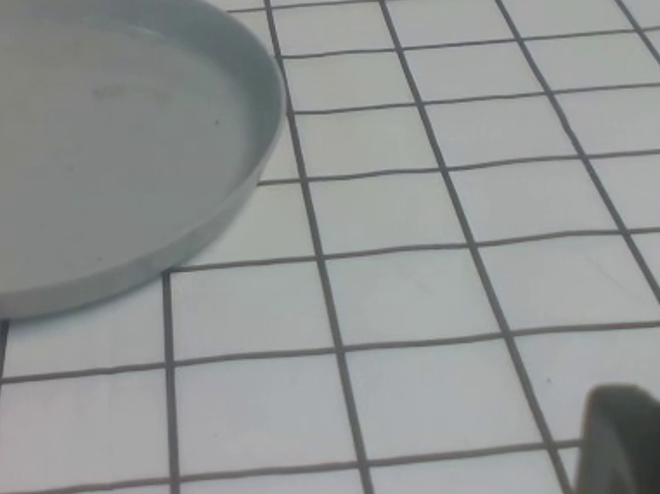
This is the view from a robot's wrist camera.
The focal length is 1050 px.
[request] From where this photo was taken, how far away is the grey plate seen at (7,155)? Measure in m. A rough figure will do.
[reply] 0.37 m
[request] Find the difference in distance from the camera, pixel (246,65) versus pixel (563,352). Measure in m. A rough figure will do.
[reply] 0.09 m
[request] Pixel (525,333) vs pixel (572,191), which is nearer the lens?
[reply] Pixel (525,333)
